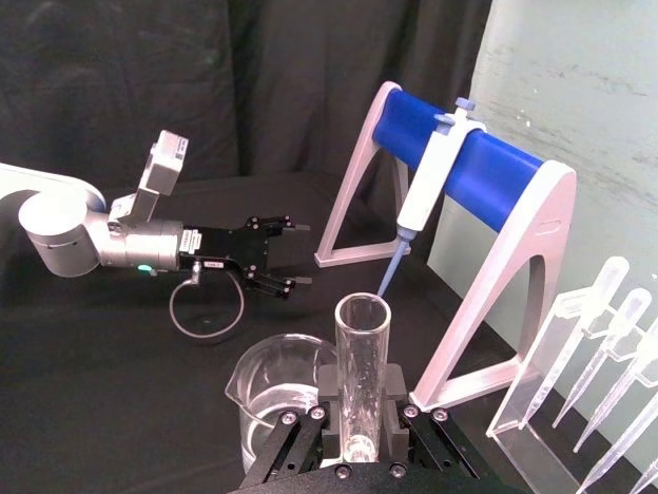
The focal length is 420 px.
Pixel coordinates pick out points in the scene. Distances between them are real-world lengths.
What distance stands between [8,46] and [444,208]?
0.911 metres

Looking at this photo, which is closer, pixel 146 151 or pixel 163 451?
pixel 163 451

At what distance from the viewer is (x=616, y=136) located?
0.655 meters

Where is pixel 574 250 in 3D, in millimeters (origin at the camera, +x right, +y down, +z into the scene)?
(451, 7, 760)

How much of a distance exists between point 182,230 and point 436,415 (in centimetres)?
39.0

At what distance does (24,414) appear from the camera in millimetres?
402

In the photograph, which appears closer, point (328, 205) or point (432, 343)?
point (432, 343)

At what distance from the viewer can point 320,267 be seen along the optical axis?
0.648 m

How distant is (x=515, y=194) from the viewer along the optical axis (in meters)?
0.358

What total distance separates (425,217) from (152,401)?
1.124 ft

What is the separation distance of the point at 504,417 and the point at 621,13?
614 millimetres

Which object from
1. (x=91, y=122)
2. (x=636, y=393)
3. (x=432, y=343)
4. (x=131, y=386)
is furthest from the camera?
(x=91, y=122)

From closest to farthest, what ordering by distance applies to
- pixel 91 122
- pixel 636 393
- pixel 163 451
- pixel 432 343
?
pixel 163 451, pixel 432 343, pixel 636 393, pixel 91 122

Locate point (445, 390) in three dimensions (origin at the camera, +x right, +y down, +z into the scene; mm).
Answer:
(129, 158, 457)

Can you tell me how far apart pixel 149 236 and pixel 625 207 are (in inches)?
27.83

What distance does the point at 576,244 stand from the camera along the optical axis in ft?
2.472

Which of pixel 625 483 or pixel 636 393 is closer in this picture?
pixel 625 483

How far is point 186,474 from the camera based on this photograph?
1.211ft

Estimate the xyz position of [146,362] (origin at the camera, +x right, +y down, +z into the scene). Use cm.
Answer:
(-20.7, 13.0, 46.6)

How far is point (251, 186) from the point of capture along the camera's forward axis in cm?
86.6

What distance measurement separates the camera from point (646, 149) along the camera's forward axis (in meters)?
0.619

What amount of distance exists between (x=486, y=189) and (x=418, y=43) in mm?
566

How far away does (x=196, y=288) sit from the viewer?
57.5cm
